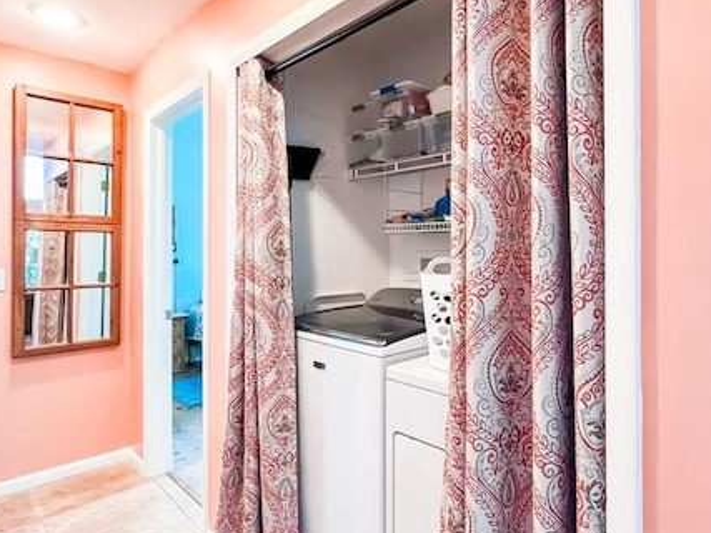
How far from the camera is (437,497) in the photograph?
142cm

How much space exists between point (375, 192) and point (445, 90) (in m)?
0.76

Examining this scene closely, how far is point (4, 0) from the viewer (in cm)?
235

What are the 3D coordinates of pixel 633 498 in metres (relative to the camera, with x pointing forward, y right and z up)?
(0.80, 0.47, -0.39)

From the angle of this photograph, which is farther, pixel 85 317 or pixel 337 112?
pixel 85 317

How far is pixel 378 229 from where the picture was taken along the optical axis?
2.59 meters

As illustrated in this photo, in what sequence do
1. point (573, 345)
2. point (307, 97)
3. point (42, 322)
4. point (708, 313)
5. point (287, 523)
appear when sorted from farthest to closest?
1. point (42, 322)
2. point (307, 97)
3. point (287, 523)
4. point (573, 345)
5. point (708, 313)

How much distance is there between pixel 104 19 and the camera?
97.3 inches

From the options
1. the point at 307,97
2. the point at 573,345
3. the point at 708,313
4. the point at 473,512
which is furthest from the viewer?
the point at 307,97

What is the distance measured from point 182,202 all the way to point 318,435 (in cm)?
396

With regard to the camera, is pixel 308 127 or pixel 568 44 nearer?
pixel 568 44

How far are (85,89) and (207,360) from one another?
6.48 ft

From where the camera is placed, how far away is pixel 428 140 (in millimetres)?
2202

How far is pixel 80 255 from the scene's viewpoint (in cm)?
312

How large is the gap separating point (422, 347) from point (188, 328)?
13.4 feet

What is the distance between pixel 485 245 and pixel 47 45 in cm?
297

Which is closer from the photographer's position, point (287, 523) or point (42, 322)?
point (287, 523)

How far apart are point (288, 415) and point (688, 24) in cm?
171

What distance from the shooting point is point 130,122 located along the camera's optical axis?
127 inches

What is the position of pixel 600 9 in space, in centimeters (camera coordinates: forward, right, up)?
(81, 46, 48)

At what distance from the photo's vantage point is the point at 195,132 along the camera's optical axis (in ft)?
15.8

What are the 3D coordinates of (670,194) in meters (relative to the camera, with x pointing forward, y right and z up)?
(0.74, 0.53, 0.12)

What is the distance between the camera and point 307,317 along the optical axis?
6.95ft
